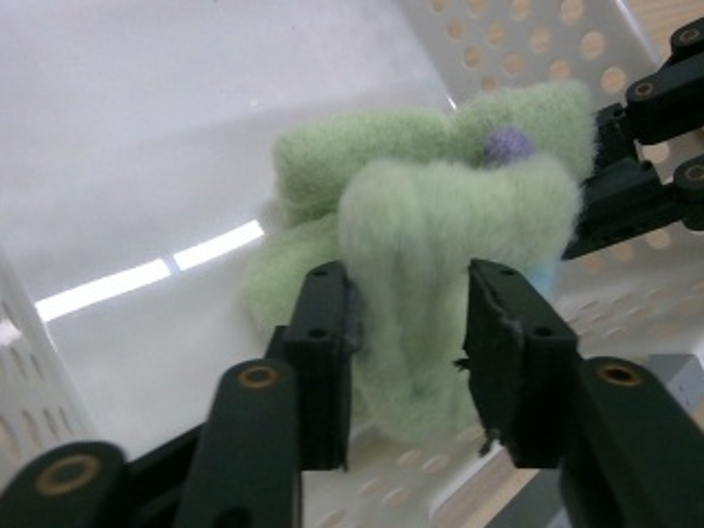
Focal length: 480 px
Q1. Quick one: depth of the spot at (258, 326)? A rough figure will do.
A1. Approximately 166mm.

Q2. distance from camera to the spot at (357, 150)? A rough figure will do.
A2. Approximately 115mm.

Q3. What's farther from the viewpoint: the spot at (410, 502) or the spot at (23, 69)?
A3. The spot at (23, 69).

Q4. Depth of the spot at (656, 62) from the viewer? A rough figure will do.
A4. Approximately 159mm.

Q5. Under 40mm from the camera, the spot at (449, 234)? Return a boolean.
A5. False

